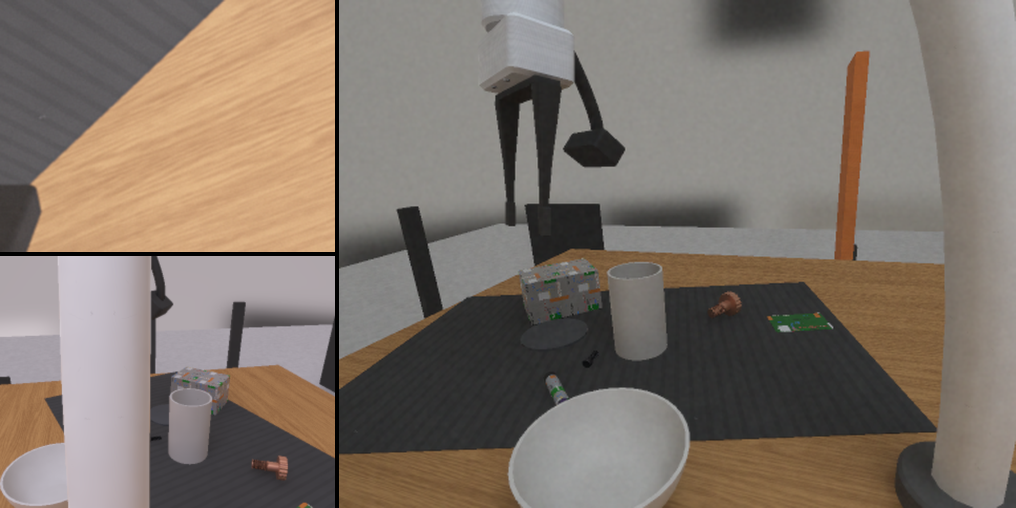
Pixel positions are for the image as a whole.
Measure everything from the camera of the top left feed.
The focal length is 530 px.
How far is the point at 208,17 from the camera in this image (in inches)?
12.03

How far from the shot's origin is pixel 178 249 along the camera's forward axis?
1.562 feet

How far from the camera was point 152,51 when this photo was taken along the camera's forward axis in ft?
1.060

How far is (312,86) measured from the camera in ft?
1.115
